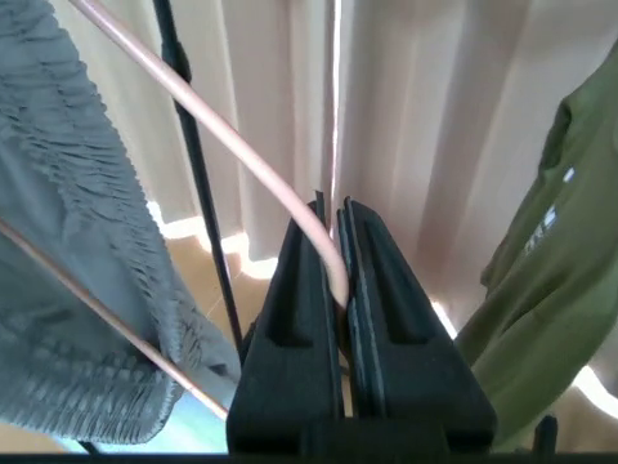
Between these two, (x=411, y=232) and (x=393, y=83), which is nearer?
(x=393, y=83)

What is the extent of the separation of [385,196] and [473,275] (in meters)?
0.267

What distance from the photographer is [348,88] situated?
0.665 meters

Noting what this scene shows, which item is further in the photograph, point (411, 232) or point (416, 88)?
point (411, 232)

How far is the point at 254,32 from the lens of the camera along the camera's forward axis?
2.145 feet

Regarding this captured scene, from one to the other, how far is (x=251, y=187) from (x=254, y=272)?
30.6 cm

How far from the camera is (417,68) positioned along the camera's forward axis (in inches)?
24.71

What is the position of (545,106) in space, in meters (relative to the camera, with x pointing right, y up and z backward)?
(0.337, 0.179, -0.593)

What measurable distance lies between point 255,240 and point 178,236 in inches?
12.95

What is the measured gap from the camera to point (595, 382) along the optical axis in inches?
40.18

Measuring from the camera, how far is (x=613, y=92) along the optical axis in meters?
0.326

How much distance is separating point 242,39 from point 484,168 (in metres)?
0.454

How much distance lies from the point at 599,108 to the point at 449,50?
0.946ft

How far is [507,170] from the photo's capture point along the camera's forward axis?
0.689m

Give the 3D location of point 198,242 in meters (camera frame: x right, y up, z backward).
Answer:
(-0.336, -0.033, -1.256)

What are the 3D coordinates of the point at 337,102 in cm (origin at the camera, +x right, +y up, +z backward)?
(4.7, 21.4, -68.8)

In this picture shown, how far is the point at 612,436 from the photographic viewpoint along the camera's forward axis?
988mm

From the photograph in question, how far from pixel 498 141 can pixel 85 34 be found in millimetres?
807

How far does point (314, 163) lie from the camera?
0.810 metres

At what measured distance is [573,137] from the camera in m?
0.376
